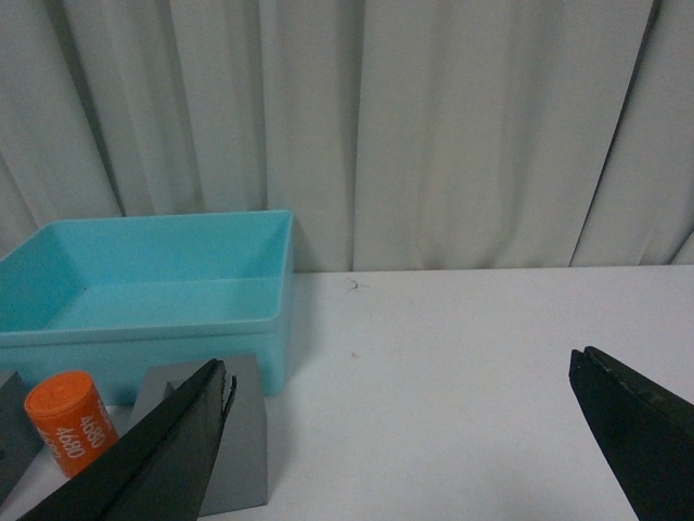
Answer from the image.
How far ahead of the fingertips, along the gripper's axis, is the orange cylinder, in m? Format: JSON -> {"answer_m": 0.14}
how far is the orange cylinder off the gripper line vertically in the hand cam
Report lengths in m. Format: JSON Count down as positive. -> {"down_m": 0.18}
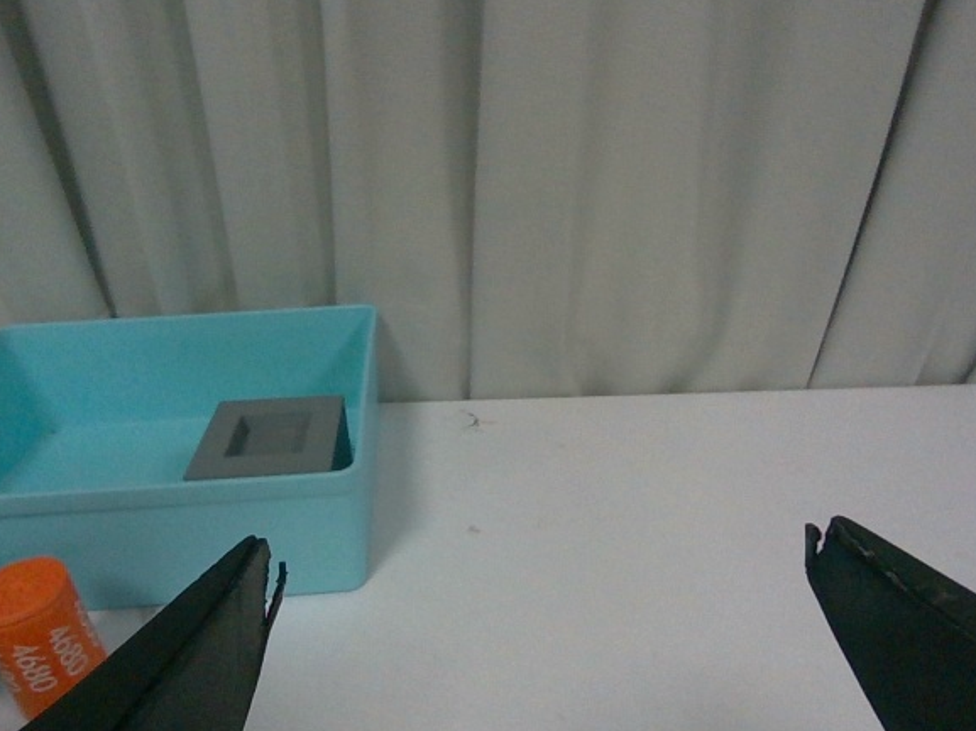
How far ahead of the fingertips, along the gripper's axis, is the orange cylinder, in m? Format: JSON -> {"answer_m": 0.14}
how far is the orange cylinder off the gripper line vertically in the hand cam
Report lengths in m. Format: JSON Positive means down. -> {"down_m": 0.19}
